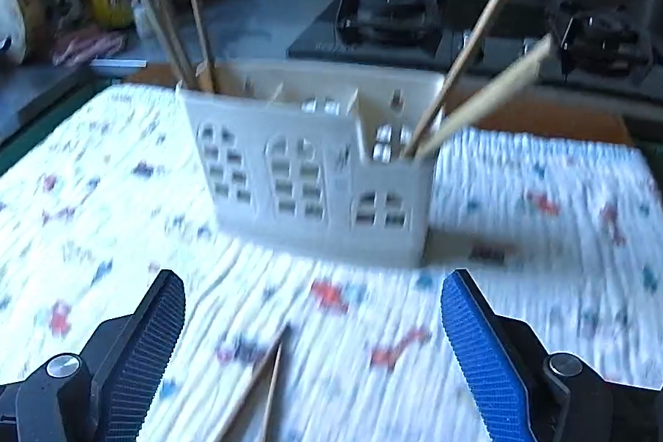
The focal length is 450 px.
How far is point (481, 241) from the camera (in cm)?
36.9
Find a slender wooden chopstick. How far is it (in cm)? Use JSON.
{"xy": [203, 39], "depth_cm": 35.2}
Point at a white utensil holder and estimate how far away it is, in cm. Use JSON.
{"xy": [301, 144], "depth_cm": 30.6}
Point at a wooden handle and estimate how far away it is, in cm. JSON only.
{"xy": [520, 75], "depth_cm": 19.4}
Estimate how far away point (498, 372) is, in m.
0.08
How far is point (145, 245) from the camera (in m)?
0.40
